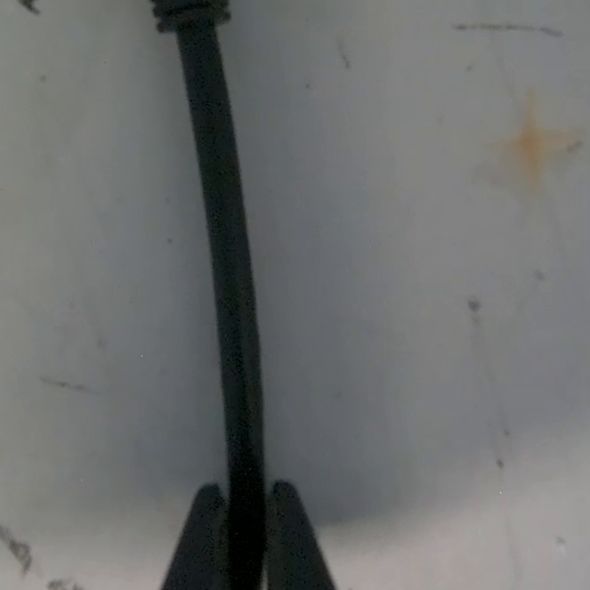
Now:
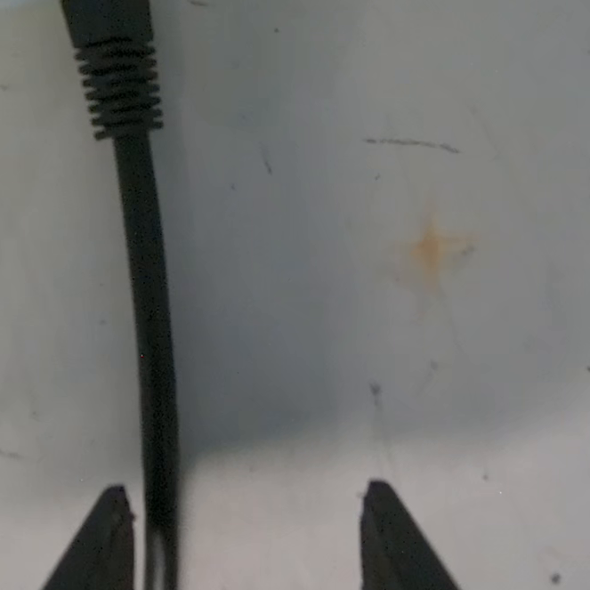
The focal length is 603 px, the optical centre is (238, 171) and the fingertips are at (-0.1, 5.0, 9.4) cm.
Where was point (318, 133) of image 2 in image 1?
[400, 20]
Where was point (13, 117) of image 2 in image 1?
[64, 19]
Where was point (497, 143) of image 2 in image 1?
out of view
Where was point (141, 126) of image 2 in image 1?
[208, 14]
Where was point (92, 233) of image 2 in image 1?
[156, 143]
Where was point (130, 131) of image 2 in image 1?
[195, 18]
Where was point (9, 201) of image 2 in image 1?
[63, 112]
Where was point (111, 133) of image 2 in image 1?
[174, 22]
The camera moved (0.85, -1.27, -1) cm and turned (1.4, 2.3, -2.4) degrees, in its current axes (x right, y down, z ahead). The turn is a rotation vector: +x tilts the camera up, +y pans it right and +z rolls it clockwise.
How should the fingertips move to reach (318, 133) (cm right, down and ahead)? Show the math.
Match in image 1: (400, 20)
Lens distortion: small
With the camera's turn undone = (400, 20) rotated by (-1.4, -2.3, 2.4) degrees = (379, 43)
Parallax in y = 43 − 133 = -90 px
Pixels from centre = 43 − 171 = -128 px
Depth = (focal length × move down − pixels from centre × move ahead) / parallax = (603 × (-1.27) − (-128) × (-1)) / (-90) = (-765.81 − 128) / (-90) = -893.81 / (-90) = 9.9 cm
Right of the camera = (x − centre x) × depth / focal length = (318 − 238) × 9.9 / 603 = 1.3 cm
Down from the camera = (y − centre y) × depth / focal length = (133 − 171) × 9.9 / 603 = -0.6 cm
From the fingertips = (right, down, depth) − fingertips = (1.3, -0.6, 9.9) − (-0.1, 5.0, 9.4) = (1.4, -5.6, 0.5) cm
Between the fingers? no
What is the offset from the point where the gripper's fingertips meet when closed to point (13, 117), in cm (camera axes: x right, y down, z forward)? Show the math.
Match in image 1: (64, 19)
Lens distortion: small
With the camera's turn undone = (64, 19) rotated by (-1.4, -2.3, 2.4) degrees = (45, 25)
Parallax in y = 25 − 117 = -92 px
Pixels from centre = 25 − 171 = -146 px
Depth = (focal length × move down − pixels from centre × move ahead) / parallax = (603 × (-1.27) − (-146) × (-1)) / (-92) = (-765.81 − 146) / (-92) = -911.81 / (-92) = 9.9 cm
Right of the camera = (x − centre x) × depth / focal length = (13 − 238) × 9.9 / 603 = -3.7 cm
Down from the camera = (y − centre y) × depth / focal length = (117 − 171) × 9.9 / 603 = -0.9 cm
From the fingertips = (right, down, depth) − fingertips = (-3.7, -0.9, 9.9) − (-0.1, 5.0, 9.4) = (-3.6, -5.9, 0.5) cm
Between the fingers? no
